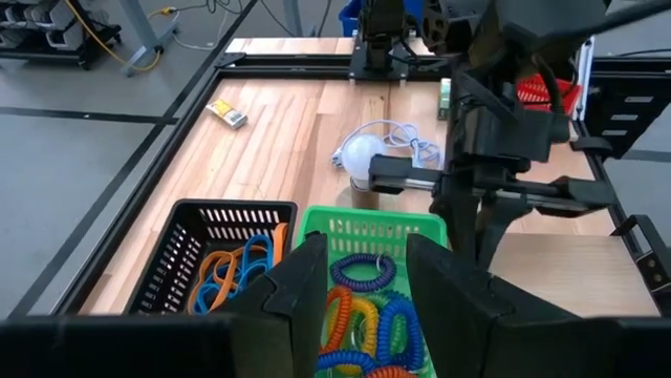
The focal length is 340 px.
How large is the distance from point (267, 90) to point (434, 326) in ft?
2.414

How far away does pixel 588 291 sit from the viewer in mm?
274

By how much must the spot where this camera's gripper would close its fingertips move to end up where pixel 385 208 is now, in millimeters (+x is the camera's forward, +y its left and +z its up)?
(406, -61, -6)

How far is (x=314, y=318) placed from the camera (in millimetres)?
83

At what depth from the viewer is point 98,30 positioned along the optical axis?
8.539ft

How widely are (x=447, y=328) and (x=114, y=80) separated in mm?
3009

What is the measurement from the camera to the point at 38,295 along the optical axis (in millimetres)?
1409

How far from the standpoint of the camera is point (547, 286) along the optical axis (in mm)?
281

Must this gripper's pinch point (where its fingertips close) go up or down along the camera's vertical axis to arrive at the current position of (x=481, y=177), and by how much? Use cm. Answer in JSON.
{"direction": "up", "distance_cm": 3.0}

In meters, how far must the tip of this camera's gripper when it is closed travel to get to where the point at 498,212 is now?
0.186

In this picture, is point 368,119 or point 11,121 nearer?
point 368,119

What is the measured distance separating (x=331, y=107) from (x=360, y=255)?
447 millimetres

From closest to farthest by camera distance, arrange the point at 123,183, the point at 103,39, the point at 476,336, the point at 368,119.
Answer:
the point at 476,336
the point at 368,119
the point at 123,183
the point at 103,39

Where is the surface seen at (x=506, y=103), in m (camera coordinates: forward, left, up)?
(0.234, -0.117, 0.061)

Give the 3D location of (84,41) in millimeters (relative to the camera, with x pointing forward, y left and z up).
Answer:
(2510, 1898, 1124)

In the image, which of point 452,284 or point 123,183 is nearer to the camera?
point 452,284

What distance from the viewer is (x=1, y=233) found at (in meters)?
1.627

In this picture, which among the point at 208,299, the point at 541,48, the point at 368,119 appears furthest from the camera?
the point at 368,119

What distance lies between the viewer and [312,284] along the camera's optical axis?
0.080m

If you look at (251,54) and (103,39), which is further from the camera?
(103,39)

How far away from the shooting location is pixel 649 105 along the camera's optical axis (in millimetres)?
674

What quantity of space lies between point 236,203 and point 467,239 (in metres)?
0.205

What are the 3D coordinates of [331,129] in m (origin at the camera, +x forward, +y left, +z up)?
(0.649, 0.012, 0.119)

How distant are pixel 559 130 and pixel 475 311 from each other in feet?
0.673

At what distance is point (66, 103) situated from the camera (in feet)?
7.570

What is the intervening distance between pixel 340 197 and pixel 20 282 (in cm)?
169.6

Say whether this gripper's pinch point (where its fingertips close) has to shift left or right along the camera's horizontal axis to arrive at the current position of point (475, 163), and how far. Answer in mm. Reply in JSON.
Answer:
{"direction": "right", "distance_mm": 96}
